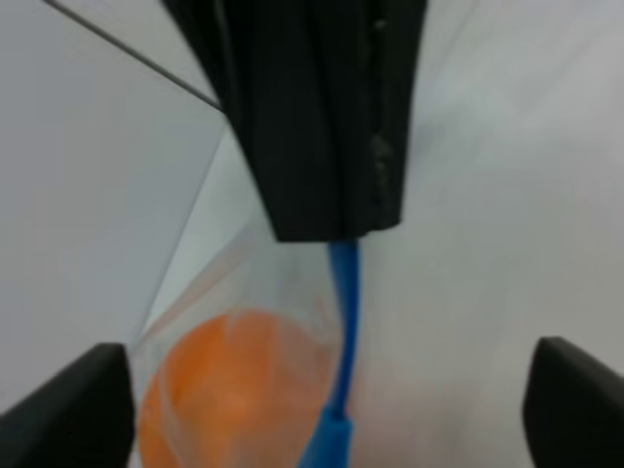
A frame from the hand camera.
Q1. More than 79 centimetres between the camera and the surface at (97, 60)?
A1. Nope

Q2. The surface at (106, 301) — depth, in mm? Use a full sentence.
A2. The surface at (106, 301) has a depth from the camera of 431 millimetres.

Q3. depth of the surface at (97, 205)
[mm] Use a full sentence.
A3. Seen from the camera, the surface at (97, 205) lies at a depth of 429 millimetres.

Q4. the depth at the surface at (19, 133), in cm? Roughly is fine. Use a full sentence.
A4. The estimated depth of the surface at (19, 133) from the camera is 39 centimetres.

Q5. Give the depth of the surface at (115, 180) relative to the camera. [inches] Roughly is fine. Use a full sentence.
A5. The surface at (115, 180) is at a depth of 17 inches.

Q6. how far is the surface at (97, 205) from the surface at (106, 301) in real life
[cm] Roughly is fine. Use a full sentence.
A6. The straight-line distance between the surface at (106, 301) and the surface at (97, 205) is 7 centimetres.

